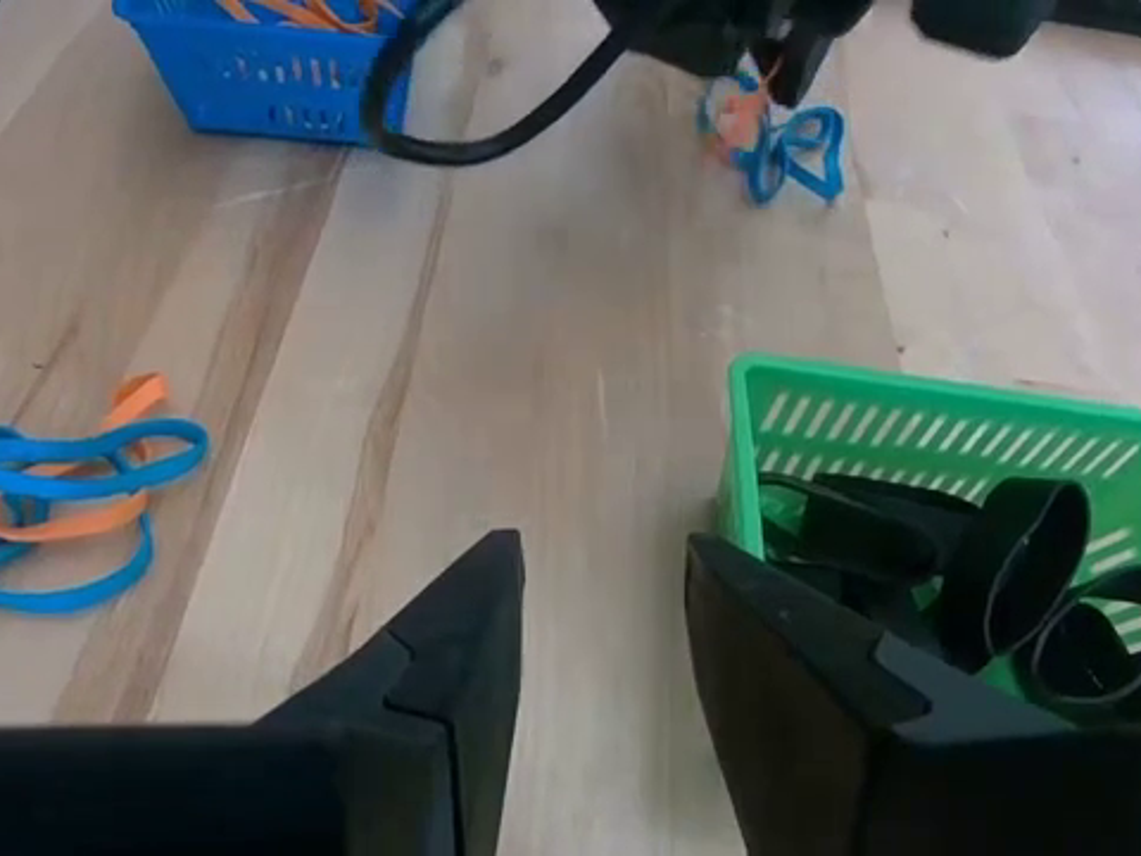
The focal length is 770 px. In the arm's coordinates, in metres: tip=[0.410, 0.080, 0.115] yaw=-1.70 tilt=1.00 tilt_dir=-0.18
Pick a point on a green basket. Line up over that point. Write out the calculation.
Green basket: pixel (940, 436)
Where the gripper would land: (538, 767)
Gap right in the picture ≈ 0.120 m
Gap up in the picture ≈ 0.089 m
Picture right, in the arm's axes = (cos(yaw), sin(yaw)) = (cos(-1.70), sin(-1.70)) = (-0.129, -0.992)
Picture up, in the arm's axes = (-sin(yaw), cos(yaw)) = (0.992, -0.129)
Move = gap right · picture right + gap up · picture up = 0.120 · (-0.129, -0.992) + 0.089 · (0.992, -0.129) = (0.073, -0.131) m
Target = tip + move = (0.410, 0.080) + (0.073, -0.131) = (0.483, -0.051) m
Length of the move = √(0.073² + (-0.131)²) = 0.150 m
Lined up before the move (within 0.02 m)? 0.150 ≥ 0.02, so no
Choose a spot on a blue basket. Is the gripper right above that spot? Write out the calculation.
Blue basket: pixel (262, 79)
Where the gripper would land: (538, 767)
Gap right in the picture ≈ -0.114 m
Gap up in the picture ≈ 0.238 m
Picture right, in the arm's axes = (cos(yaw), sin(yaw)) = (cos(-1.70), sin(-1.70)) = (-0.129, -0.992)
Picture up, in the arm's axes = (-sin(yaw), cos(yaw)) = (0.992, -0.129)
Move = gap right · picture right + gap up · picture up = -0.114 · (-0.129, -0.992) + 0.238 · (0.992, -0.129) = (0.251, 0.082) m
Target = tip + move = (0.410, 0.080) + (0.251, 0.082) = (0.661, 0.162) m
Length of the move = √(0.251² + 0.082²) = 0.264 m
Lined up (within 0.02 m)? 0.264 ≥ 0.02, so no
